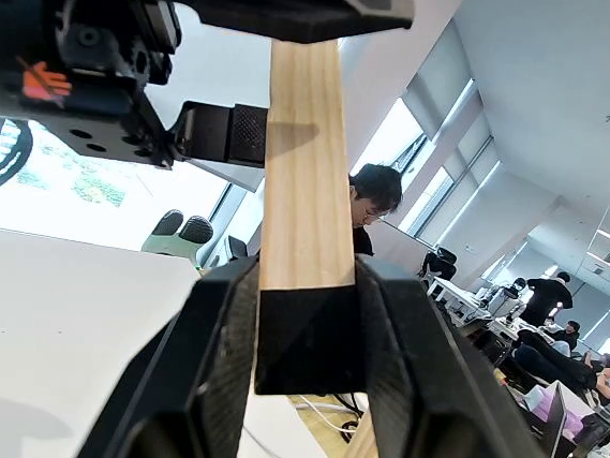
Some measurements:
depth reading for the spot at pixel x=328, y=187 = 11 centimeters
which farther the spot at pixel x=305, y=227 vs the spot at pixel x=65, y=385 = The spot at pixel x=65, y=385
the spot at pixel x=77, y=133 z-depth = 12 centimeters
